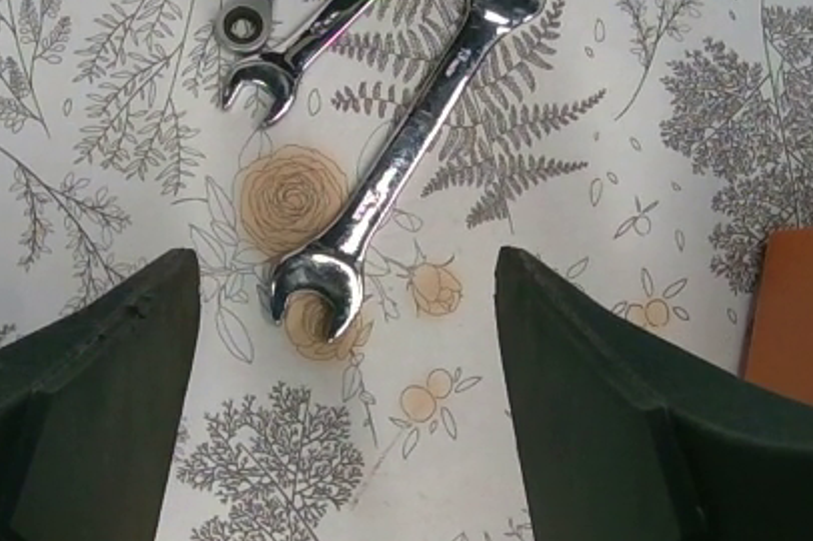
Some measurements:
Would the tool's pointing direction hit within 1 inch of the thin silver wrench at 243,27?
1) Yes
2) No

2)

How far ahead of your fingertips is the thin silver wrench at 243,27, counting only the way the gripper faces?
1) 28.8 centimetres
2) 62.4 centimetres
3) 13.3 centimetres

3)

